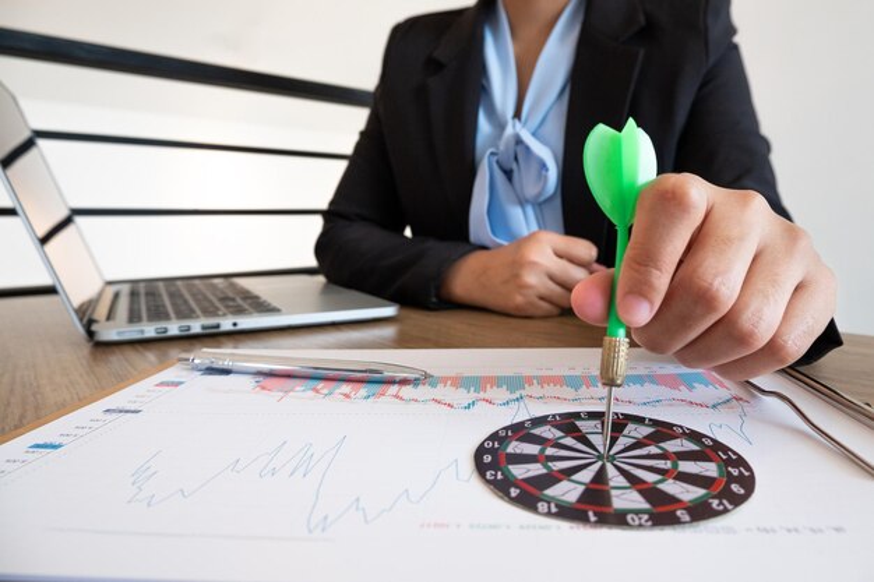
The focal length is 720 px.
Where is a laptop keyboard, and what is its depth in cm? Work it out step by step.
Location: (193, 300)
Edge pixels: (130, 300), (278, 307)
Size in pixels = sqrt((278 - 130)^2 + (307 - 300)^2) = 148 px
Actual size: about 14.0 cm
Depth = focal length * actual size / size in pixels = 720 * 14.0 / 148 = 68.1 cm
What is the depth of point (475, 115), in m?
0.827
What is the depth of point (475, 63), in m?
0.837
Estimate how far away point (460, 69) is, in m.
0.850
